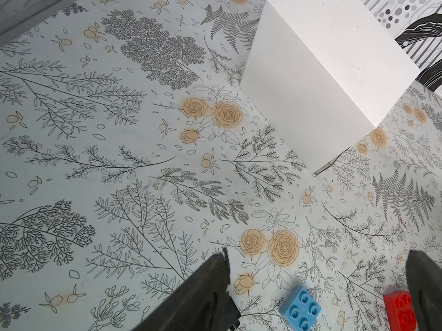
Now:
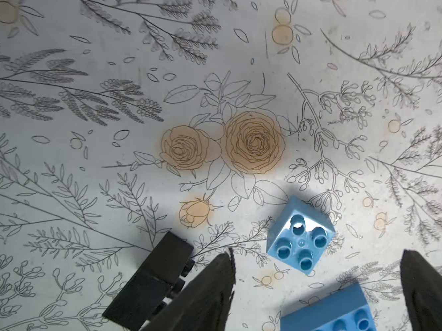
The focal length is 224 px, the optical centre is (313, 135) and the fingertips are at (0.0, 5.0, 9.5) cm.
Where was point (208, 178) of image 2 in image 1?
[257, 262]
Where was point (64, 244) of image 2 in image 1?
[163, 288]
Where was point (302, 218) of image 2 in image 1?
[306, 293]
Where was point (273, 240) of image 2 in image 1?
[288, 306]
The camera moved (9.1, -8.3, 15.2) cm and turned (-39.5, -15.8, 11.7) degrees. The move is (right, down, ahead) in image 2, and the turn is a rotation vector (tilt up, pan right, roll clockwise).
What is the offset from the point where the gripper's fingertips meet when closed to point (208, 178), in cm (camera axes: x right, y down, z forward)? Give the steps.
In image 1: (257, 262)
Lens distortion: small
Without the rotation = (257, 262) rotated by (39.5, 15.8, -11.7) degrees = (333, 96)
Disparity in x = 333 - 208 = 125 px
Pixels from centre = 333 - 313 = 20 px
Depth = (focal length * move right - pixels from centre * move ahead) / disparity = (224 * 9.1 - 20 * 15.2) / 125 = (2038.4 - 304) / 125 = 1734.4 / 125 = 13.9 cm
Right of the camera ≈ -6.6 cm
Down from the camera ≈ 2.5 cm
Offset = (right, down, depth) - fingertips = (-6.6, 2.5, 13.9) - (0.0, 5.0, 9.5) = (-6.6, -2.5, 4.4) cm
Between the fingers? no
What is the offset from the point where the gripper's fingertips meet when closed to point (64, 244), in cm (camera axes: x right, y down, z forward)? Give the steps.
In image 1: (163, 288)
Lens distortion: small
Without the rotation = (163, 288) rotated by (39.5, 15.8, -11.7) degrees = (270, 123)
Disparity in x = 270 - 64 = 206 px
Pixels from centre = 270 - 313 = -43 px
Depth = (focal length * move right - pixels from centre * move ahead) / disparity = (224 * 9.1 - (-43) * 15.2) / 206 = (2038.4 - (-653.6)) / 206 = 2692 / 206 = 13.1 cm
Right of the camera ≈ -14.7 cm
Down from the camera ≈ 6.0 cm
Offset = (right, down, depth) - fingertips = (-14.7, 6.0, 13.1) - (0.0, 5.0, 9.5) = (-14.7, 1.0, 3.6) cm
Between the fingers? no
